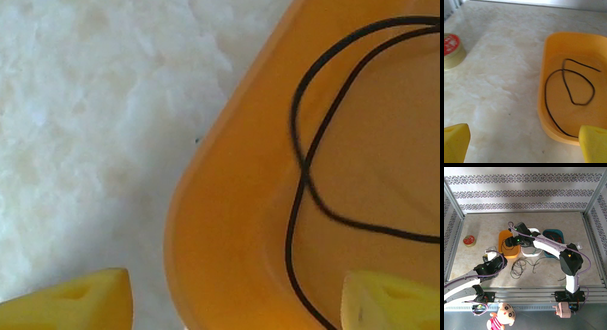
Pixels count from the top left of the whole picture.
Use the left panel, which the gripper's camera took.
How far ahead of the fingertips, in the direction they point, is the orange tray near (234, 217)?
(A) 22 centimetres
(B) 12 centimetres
(B)
